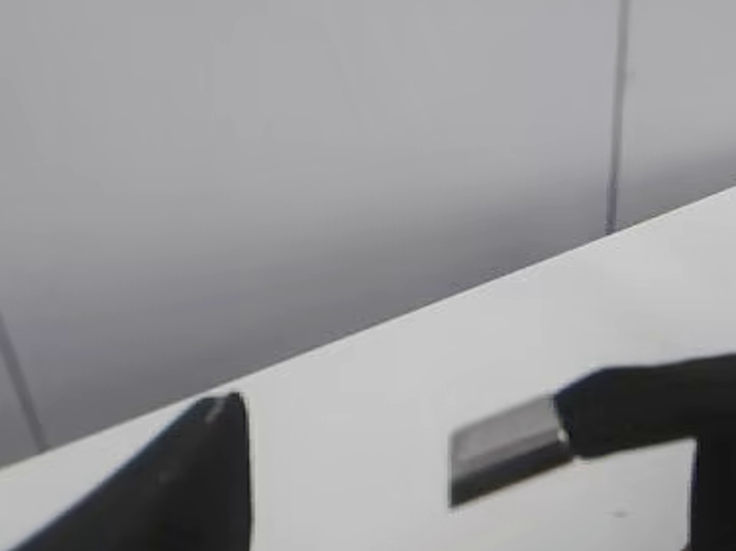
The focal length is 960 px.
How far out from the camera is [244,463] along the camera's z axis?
0.391ft

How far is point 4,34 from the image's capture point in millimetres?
434

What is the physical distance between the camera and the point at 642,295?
1.736 ft

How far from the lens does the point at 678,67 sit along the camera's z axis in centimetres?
58.3

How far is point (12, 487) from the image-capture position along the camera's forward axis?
0.463 m

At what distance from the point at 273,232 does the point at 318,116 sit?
0.073 meters

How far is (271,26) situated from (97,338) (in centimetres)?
19.5

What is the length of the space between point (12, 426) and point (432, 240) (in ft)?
0.836

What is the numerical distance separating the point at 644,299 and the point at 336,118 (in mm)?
197

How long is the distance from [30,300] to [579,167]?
0.330m

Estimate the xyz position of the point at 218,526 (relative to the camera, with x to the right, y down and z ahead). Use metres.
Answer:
(-0.016, 0.027, 0.109)

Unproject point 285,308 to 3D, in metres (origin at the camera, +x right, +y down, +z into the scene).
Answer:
(-0.048, 0.019, 0.574)

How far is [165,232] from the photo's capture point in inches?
20.52

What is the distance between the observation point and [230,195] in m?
0.523

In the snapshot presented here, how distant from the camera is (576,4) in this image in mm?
531

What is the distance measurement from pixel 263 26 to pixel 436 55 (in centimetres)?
9.9

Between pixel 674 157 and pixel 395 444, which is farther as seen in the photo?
pixel 674 157

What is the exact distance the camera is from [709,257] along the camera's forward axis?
0.547 m

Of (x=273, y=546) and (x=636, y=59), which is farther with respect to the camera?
(x=636, y=59)

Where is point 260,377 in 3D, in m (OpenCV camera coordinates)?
(-0.055, 0.052, 0.507)
